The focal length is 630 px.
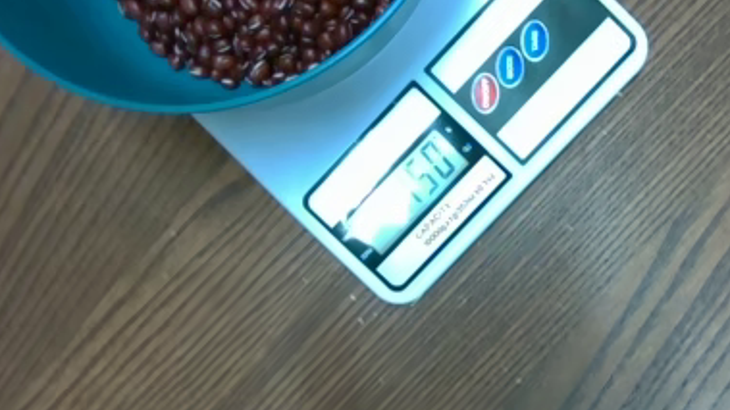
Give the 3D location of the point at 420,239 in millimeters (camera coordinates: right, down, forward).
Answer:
(23, 14, 255)

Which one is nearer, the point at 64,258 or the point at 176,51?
the point at 176,51

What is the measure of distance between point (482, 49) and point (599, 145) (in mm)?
64

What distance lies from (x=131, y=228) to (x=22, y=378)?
88 millimetres

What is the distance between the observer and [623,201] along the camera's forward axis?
10.00 inches

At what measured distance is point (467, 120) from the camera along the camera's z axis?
0.829 feet

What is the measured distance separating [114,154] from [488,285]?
0.592ft

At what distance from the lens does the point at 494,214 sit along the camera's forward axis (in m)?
0.25

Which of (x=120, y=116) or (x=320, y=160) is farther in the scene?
(x=120, y=116)

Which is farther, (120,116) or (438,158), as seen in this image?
(120,116)

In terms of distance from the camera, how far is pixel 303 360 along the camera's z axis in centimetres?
27.6

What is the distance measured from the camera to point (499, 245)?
0.862 feet

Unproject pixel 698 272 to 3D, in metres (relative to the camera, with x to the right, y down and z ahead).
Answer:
(0.139, 0.028, 0.246)

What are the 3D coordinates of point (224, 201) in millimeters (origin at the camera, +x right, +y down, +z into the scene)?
(-62, -1, 289)

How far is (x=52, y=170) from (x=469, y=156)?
0.19 m

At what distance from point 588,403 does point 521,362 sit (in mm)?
33

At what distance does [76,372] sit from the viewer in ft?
0.98

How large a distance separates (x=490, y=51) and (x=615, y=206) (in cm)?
8.3

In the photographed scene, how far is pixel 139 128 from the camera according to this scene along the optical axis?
300 millimetres

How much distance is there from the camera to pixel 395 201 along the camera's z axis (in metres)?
0.26

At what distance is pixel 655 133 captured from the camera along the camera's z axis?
0.832 ft
